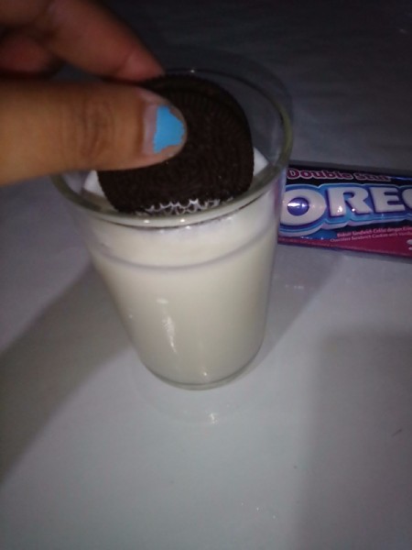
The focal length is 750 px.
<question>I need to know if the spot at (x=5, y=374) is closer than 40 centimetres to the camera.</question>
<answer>Yes.</answer>
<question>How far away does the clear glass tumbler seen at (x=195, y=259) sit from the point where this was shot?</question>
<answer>21.5 centimetres.</answer>
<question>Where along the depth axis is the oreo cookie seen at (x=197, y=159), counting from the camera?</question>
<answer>21.2 centimetres.</answer>
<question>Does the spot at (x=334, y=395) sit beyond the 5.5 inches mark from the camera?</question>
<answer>Yes.</answer>
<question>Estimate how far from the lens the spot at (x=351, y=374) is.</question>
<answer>28.0 centimetres.</answer>
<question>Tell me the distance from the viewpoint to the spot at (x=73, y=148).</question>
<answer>20.9 centimetres.</answer>
